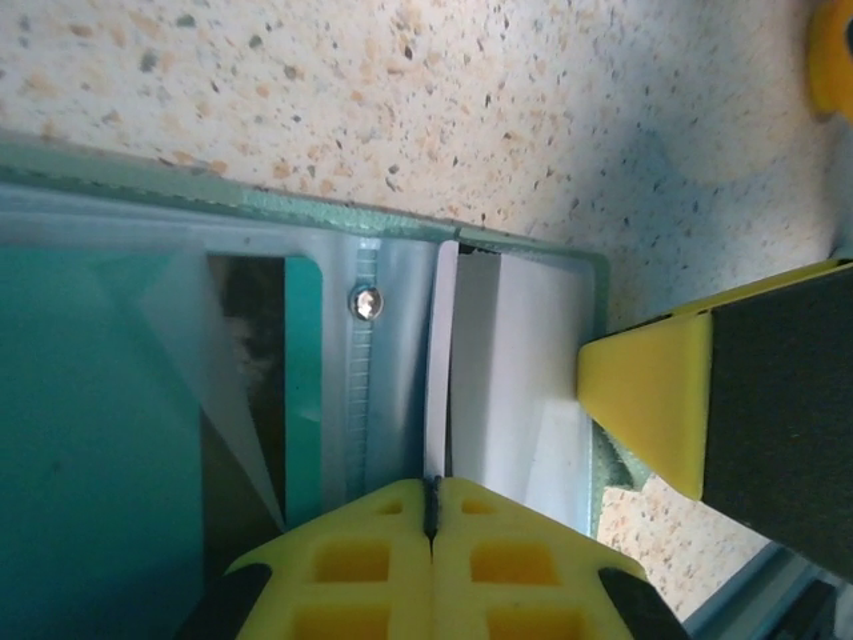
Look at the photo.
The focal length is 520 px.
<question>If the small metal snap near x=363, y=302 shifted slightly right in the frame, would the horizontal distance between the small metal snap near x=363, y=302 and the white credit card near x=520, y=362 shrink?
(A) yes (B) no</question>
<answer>(A) yes</answer>
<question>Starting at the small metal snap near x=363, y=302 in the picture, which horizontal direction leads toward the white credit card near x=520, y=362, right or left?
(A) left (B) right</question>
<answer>(B) right</answer>
